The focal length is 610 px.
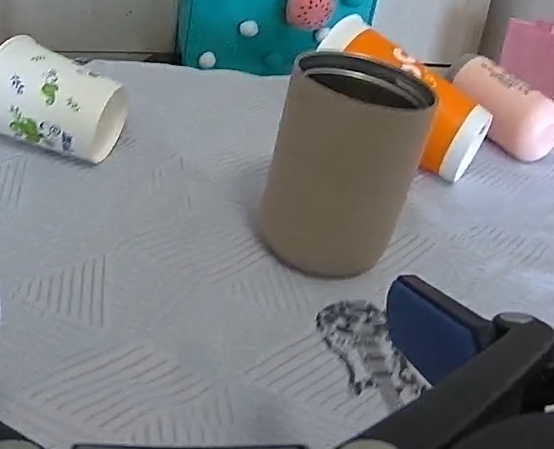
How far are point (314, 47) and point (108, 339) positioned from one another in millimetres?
765

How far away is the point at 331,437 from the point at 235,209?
0.544 feet

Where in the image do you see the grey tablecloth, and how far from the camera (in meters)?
(96, 254), 0.305 meters

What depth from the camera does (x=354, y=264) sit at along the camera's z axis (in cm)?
32.7

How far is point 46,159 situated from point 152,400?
0.656 feet

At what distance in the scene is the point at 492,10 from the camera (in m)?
1.284

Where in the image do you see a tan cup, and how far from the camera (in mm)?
(341, 172), 290 mm

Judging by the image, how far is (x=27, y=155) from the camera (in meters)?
0.367

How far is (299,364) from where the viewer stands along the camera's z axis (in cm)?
27.3

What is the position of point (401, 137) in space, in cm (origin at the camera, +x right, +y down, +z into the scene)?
(5.9, -4.0, 28.1)

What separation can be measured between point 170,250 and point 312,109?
107mm

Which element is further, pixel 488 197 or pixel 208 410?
pixel 488 197

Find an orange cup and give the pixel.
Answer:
[447,106]

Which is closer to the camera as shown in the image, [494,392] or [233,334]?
[494,392]

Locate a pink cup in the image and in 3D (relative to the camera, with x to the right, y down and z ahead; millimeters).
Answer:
[509, 106], at (208, -97, 503)

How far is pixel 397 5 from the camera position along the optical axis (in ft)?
3.861

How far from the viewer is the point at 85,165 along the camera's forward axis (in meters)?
0.371

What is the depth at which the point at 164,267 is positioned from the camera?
1.019ft

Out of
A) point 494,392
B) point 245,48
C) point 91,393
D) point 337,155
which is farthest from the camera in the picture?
point 245,48

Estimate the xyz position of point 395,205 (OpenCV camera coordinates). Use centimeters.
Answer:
(6.2, -0.9, 31.2)

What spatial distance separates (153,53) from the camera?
3.432 feet
